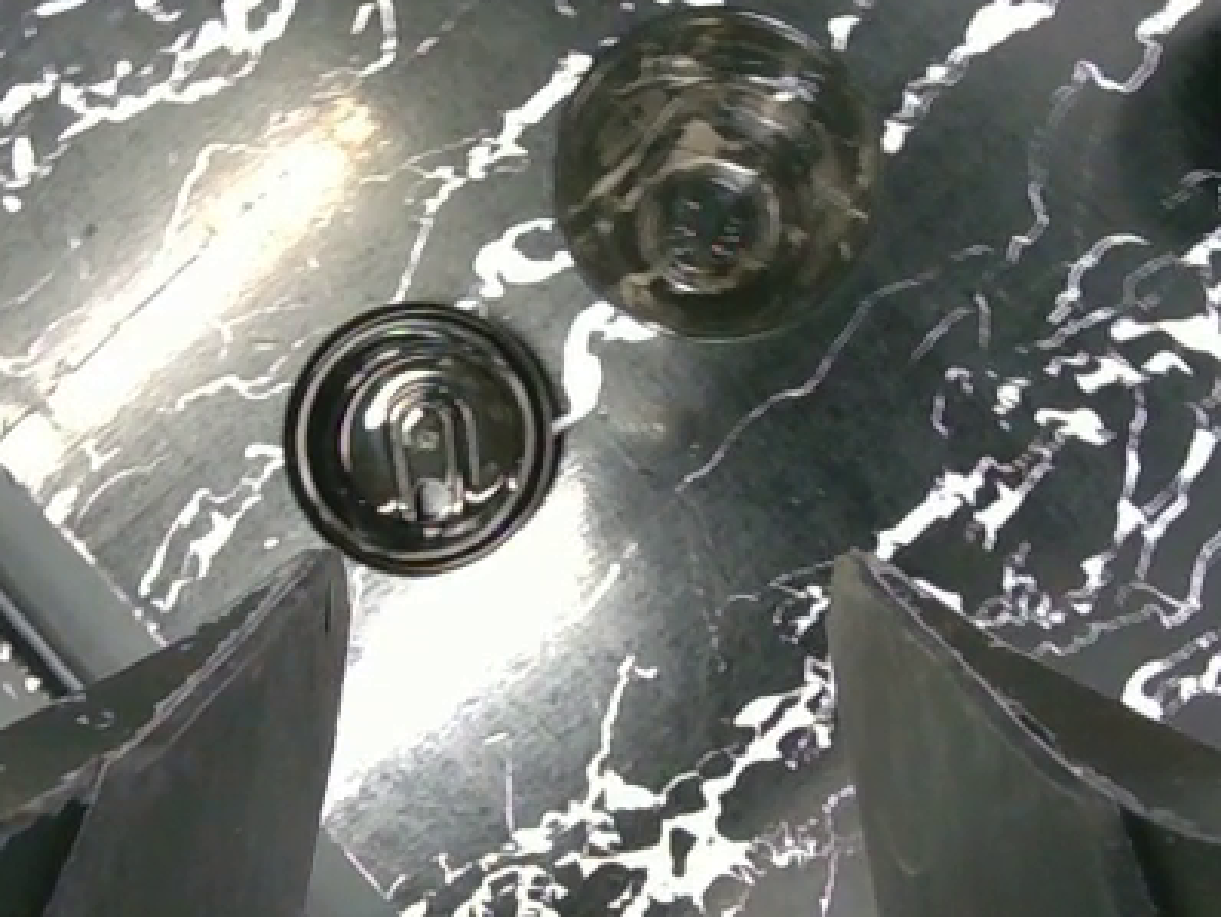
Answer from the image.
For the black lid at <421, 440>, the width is 89 millimetres.
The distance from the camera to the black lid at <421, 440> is 409 millimetres.
